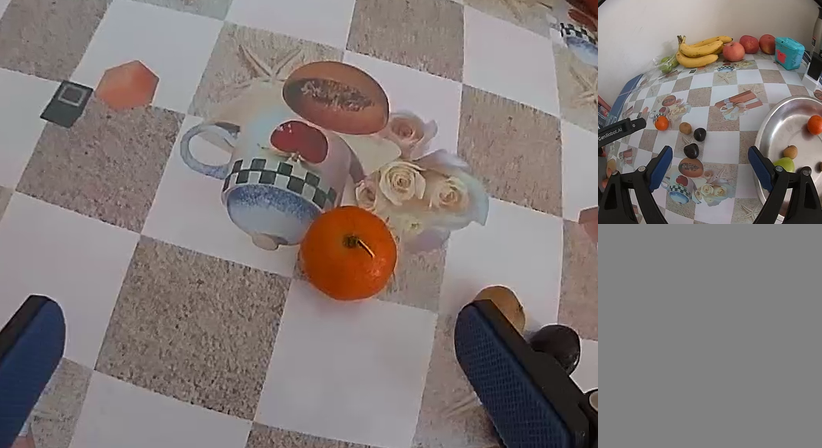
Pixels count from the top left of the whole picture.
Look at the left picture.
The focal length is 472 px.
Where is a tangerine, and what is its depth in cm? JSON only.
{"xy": [348, 253], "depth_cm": 17.2}
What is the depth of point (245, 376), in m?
0.175
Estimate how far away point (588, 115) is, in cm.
23.9
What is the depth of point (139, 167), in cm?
21.4
